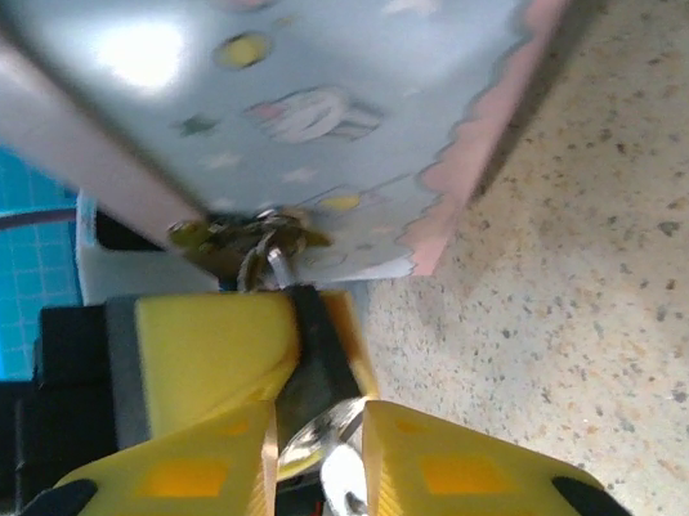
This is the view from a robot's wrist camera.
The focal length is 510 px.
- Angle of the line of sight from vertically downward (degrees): 75°
